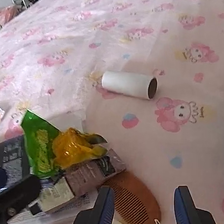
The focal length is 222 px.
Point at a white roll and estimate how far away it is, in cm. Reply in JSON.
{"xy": [129, 84], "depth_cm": 39.0}
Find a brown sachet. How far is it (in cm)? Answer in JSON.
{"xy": [93, 172], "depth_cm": 28.4}
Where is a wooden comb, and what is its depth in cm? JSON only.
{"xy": [137, 206], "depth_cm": 26.9}
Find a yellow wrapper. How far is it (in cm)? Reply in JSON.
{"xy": [75, 145], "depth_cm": 28.8}
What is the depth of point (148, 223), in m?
0.253
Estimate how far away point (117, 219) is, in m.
0.262
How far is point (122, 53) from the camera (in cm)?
50.7
